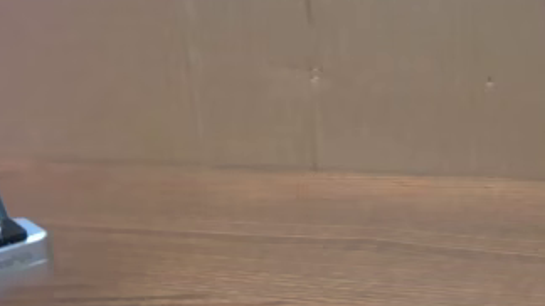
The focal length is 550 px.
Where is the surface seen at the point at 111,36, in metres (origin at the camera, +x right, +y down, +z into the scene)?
(-0.182, -0.135, 0.690)

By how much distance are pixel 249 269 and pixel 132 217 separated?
0.17m

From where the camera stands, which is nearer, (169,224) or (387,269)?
(387,269)

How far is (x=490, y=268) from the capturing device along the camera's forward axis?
0.43m

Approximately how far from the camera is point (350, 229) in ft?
1.70

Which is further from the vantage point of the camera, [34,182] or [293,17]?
[34,182]

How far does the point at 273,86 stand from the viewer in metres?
0.65

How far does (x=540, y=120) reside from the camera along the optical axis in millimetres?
556

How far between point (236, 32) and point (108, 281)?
1.000ft

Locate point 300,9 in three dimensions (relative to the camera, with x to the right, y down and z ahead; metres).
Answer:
(0.033, -0.154, 0.605)

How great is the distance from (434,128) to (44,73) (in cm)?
48.3

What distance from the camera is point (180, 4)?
648mm

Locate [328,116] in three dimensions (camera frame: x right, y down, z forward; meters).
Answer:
(0.067, -0.042, 0.636)

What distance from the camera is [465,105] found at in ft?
1.90

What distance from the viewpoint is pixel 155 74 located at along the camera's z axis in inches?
27.16

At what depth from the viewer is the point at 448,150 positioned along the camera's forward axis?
0.60 metres

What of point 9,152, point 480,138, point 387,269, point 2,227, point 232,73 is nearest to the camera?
point 2,227

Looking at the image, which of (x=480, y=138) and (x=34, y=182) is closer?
(x=480, y=138)

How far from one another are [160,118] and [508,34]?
42.1 cm

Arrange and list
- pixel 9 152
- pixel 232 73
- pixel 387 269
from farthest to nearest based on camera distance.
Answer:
pixel 9 152 → pixel 232 73 → pixel 387 269

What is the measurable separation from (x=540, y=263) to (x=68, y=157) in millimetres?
606

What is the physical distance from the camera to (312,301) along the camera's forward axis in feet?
1.38

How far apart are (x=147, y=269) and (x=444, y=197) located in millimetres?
304
